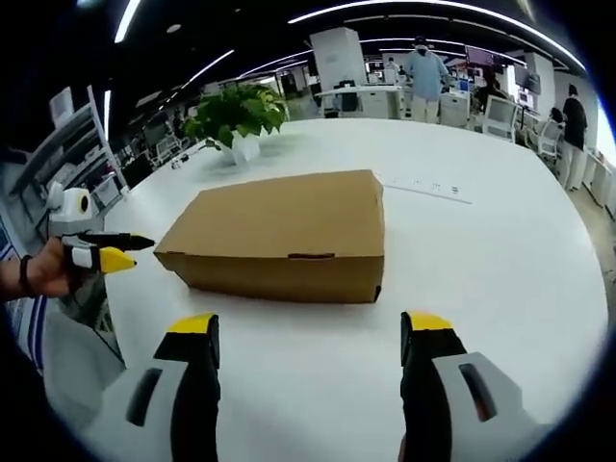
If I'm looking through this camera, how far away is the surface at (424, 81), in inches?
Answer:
61.8 in.
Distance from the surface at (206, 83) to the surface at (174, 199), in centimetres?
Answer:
603.1 cm.
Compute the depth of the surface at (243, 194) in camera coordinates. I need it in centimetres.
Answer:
27.4 cm.
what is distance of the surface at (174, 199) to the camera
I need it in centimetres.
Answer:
60.8 cm.
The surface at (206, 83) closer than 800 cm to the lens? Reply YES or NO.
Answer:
YES.
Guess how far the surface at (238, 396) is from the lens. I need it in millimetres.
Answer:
153 mm.
